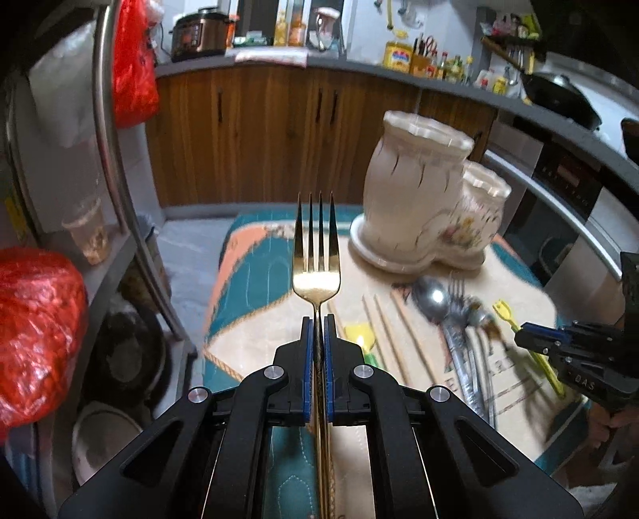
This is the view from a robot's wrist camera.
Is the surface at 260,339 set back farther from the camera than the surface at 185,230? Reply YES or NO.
NO
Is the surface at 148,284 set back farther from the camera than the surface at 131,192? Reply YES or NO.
NO
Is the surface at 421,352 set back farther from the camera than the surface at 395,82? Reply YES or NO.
NO
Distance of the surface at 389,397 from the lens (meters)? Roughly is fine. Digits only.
0.06
